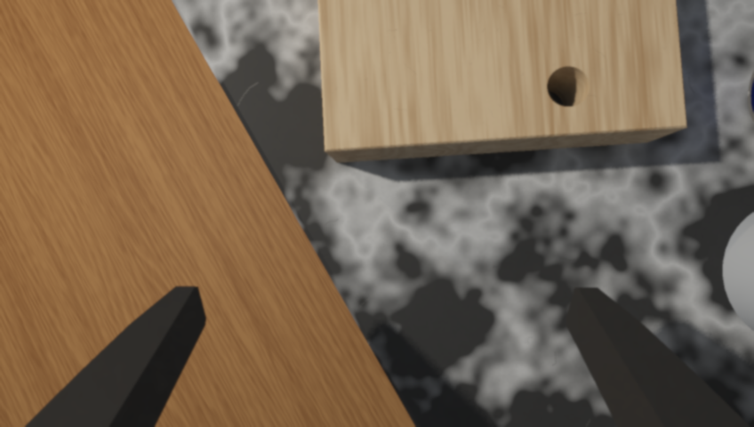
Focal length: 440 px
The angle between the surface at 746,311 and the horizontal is 90 degrees.
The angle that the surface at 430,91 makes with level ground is 0 degrees.
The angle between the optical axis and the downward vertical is 5 degrees.
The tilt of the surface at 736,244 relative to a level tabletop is 90 degrees.
